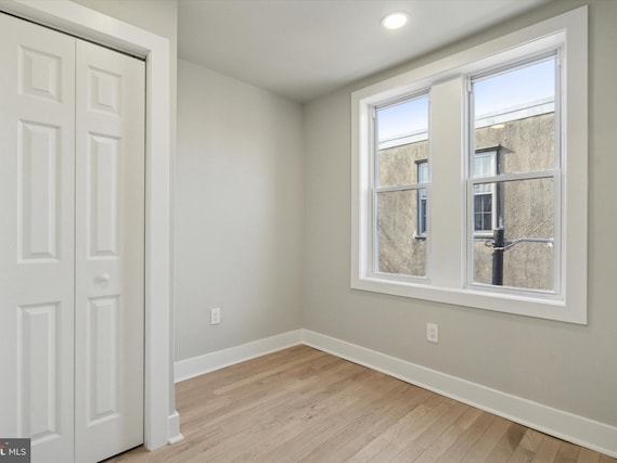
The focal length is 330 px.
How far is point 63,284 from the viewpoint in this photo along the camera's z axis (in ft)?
4.96

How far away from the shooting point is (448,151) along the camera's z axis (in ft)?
7.85

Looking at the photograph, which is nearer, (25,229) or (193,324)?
(25,229)

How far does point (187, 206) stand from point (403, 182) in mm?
1745

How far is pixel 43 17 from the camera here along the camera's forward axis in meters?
1.44

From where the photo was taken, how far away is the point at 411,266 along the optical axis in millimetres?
2719

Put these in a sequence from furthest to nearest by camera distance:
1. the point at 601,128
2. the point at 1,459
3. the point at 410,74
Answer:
1. the point at 410,74
2. the point at 601,128
3. the point at 1,459

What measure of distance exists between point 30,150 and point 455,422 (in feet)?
8.59

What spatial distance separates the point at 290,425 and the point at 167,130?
1799 millimetres

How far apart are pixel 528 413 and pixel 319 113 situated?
280cm

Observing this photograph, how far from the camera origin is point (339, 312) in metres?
3.06

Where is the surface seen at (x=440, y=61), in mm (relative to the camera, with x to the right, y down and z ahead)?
(924, -1192, 2357)

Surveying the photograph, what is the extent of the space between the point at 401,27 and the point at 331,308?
2.28m

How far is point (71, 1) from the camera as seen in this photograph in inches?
58.5

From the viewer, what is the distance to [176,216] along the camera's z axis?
2490 mm

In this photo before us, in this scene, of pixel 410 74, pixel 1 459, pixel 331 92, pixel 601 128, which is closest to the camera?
pixel 1 459

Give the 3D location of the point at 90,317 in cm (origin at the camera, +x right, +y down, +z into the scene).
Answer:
(-105, 41, 159)

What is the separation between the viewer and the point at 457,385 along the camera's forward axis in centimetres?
228

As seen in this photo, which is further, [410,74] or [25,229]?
[410,74]

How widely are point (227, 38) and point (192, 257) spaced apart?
5.19 feet

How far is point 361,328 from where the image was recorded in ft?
9.45

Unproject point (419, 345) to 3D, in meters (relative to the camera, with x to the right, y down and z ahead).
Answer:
(0.82, 0.85, 2.50)

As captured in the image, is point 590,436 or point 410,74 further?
point 410,74
